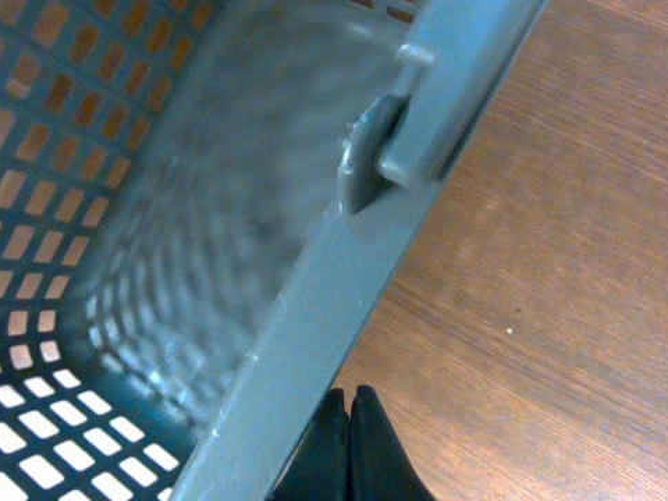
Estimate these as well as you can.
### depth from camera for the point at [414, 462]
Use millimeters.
335 millimeters

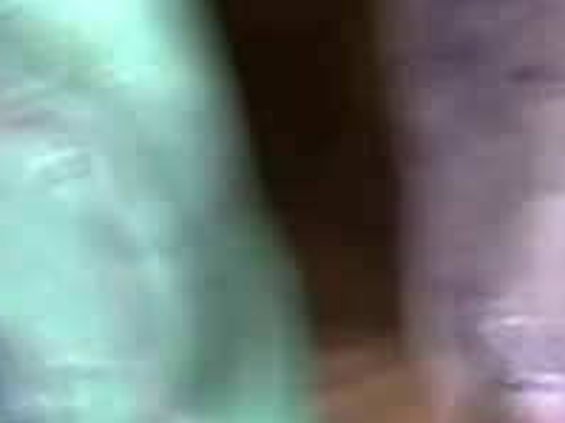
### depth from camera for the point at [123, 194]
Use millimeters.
101 millimeters

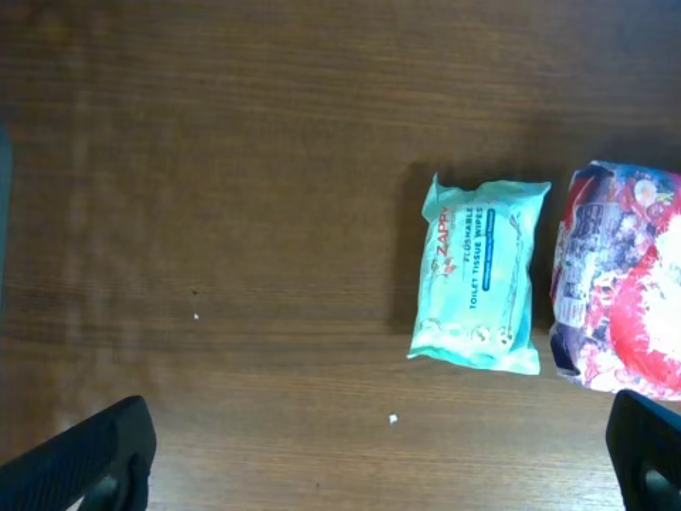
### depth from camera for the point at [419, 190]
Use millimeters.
314 millimeters

